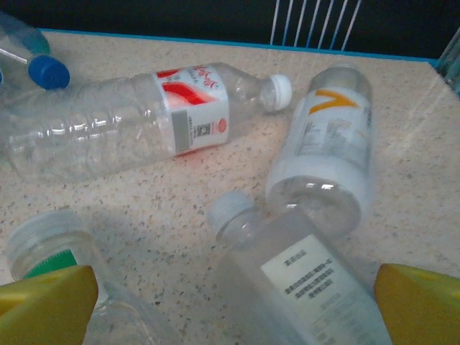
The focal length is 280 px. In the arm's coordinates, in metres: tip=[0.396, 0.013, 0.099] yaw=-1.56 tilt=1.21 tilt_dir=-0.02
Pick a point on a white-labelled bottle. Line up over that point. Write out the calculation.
White-labelled bottle: pixel (325, 136)
Spot straight below the gripper: (223, 342)
Error right in the picture ≈ 0.058 m
Error up in the picture ≈ 0.097 m
Picture right, in the arm's axes = (cos(yaw), sin(yaw)) = (cos(-1.56), sin(-1.56)) = (0.011, -1.000)
Picture up, in the arm's axes = (-sin(yaw), cos(yaw)) = (1.000, 0.011)
Move = error right × picture right + error up × picture up = 0.058 × (0.011, -1.000) + 0.097 × (1.000, 0.011) = (0.098, -0.057) m
Target = tip + move = (0.396, 0.013) + (0.098, -0.057) = (0.494, -0.044) m
Distance to move = √(0.098² + (-0.057)²) = 0.113 m
Lined up before the move (within 0.02 m)? 0.113 ≥ 0.02, so no
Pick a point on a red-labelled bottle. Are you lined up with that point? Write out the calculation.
Red-labelled bottle: pixel (194, 108)
Spot straight below the gripper: (223, 342)
Error right in the picture ≈ -0.026 m
Error up in the picture ≈ 0.140 m
Picture right, in the arm's axes = (cos(yaw), sin(yaw)) = (cos(-1.56), sin(-1.56)) = (0.011, -1.000)
Picture up, in the arm's axes = (-sin(yaw), cos(yaw)) = (1.000, 0.011)
Move = error right × picture right + error up × picture up = -0.026 × (0.011, -1.000) + 0.140 × (1.000, 0.011) = (0.140, 0.028) m
Target = tip + move = (0.396, 0.013) + (0.140, 0.028) = (0.536, 0.041) m
Distance to move = √(0.140² + 0.028²) = 0.143 m
Lined up (within 0.02 m)? 0.143 ≥ 0.02, so no
